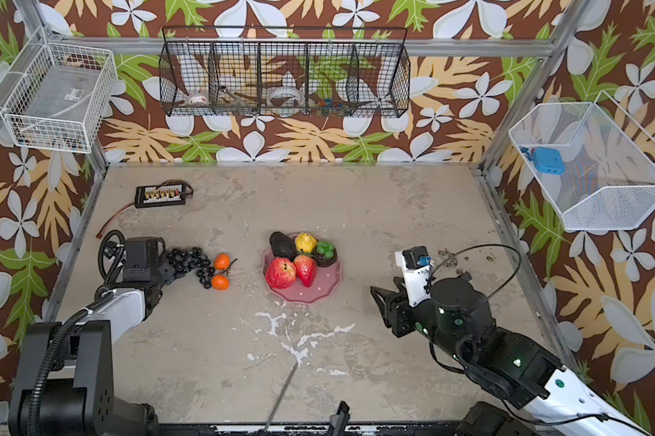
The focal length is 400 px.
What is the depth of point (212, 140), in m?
1.192
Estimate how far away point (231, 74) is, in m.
0.999
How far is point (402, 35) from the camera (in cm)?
90.9
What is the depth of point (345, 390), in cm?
82.7
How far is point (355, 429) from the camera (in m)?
0.786
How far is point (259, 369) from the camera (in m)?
0.856
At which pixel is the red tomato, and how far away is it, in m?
(279, 272), 0.907 m
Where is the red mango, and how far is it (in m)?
(306, 267), 0.935 m
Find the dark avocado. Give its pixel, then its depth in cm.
(281, 246), 97.4 cm
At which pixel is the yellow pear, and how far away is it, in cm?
(306, 242), 98.6 cm
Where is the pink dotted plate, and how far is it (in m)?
(327, 279), 0.970 m
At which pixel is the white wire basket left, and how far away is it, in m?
(48, 94), 0.871 m
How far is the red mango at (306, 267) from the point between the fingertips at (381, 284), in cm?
22.3
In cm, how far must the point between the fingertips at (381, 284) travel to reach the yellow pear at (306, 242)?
27.0
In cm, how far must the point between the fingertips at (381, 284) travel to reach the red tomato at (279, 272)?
24.4
